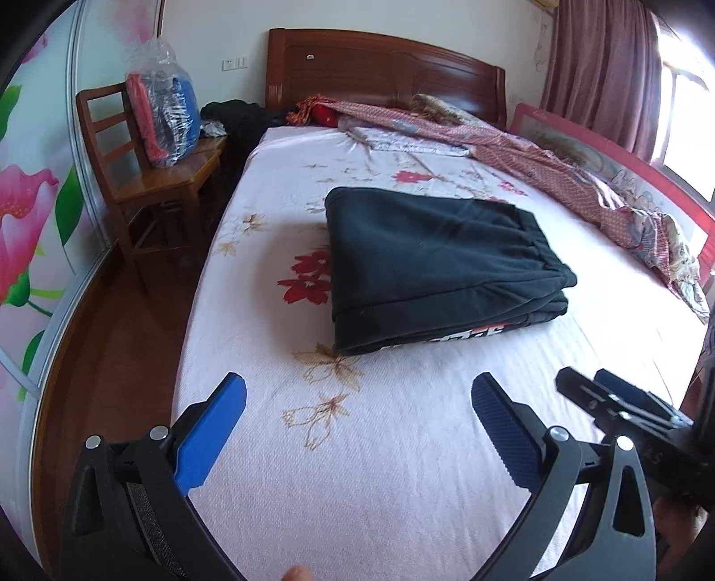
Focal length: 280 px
### Give a pixel on the wooden headboard, and its distance along the optical axis in m.
x=380, y=72, 1.36 m

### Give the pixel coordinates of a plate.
Plate not found

### i need the depth for the crumpled pink patterned quilt at x=559, y=166
In m, please. A rough figure will do.
0.75 m

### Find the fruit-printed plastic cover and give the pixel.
Can't see any fruit-printed plastic cover

